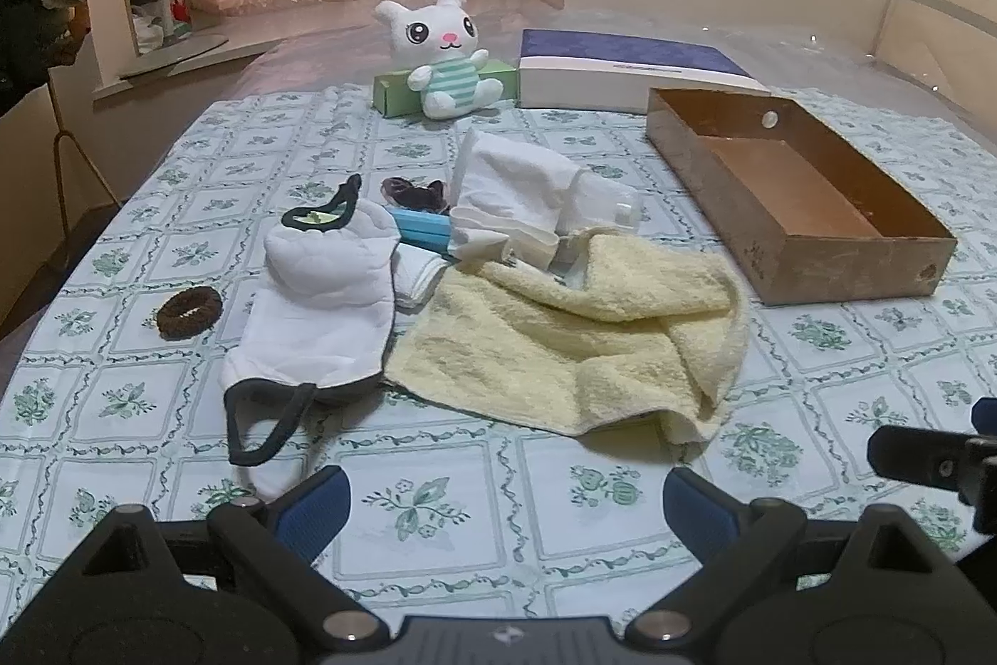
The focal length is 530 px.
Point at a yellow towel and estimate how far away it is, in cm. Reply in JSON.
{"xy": [520, 346], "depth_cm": 32.5}
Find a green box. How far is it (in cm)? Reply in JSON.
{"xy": [393, 99], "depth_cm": 63.2}
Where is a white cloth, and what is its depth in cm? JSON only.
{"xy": [322, 318], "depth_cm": 34.1}
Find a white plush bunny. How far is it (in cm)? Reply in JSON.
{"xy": [436, 38], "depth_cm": 56.7}
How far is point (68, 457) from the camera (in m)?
0.253
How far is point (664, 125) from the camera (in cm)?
53.7
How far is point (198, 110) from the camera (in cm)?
128.8
